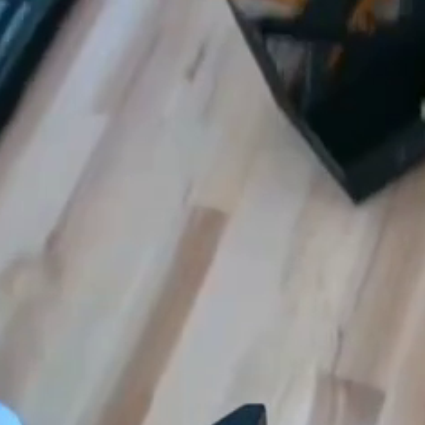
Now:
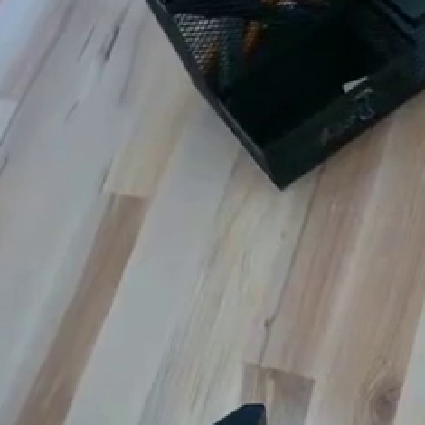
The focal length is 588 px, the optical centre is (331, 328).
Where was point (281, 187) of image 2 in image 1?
[357, 203]
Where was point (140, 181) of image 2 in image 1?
[221, 195]
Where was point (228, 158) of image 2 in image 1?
[307, 175]
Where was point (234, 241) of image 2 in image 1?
[310, 255]
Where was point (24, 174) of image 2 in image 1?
[113, 185]
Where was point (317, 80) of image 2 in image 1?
[395, 103]
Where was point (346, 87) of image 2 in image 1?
[424, 110]
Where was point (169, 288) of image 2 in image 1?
[246, 297]
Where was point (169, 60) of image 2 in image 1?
[251, 80]
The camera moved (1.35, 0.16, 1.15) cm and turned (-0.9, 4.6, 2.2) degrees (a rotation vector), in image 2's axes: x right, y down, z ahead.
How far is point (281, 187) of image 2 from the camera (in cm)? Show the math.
Same point in image 1: (357, 203)
Lens distortion: small
With the camera's turn undone = (357, 203) rotated by (0.9, -4.6, -2.2) degrees = (305, 193)
Parallax in x = 305 - 281 = 24 px
Pixels from centre = 305 - 331 = -26 px
Depth = (focal length * move right - pixels from centre * move ahead) / parallax = (588 * 1.35 - (-26) * 1.15) / 24 = (793.8 - (-29.9)) / 24 = 823.7 / 24 = 34.3 cm
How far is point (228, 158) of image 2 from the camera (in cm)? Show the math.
Same point in image 1: (307, 175)
Lens distortion: small
With the camera's turn undone = (307, 175) rotated by (0.9, -4.6, -2.2) degrees = (253, 166)
Parallax in x = 253 - 228 = 25 px
Pixels from centre = 253 - 331 = -78 px
Depth = (focal length * move right - pixels from centre * move ahead) / parallax = (588 * 1.35 - (-78) * 1.15) / 25 = (793.8 - (-89.7)) / 25 = 883.5 / 25 = 35.3 cm
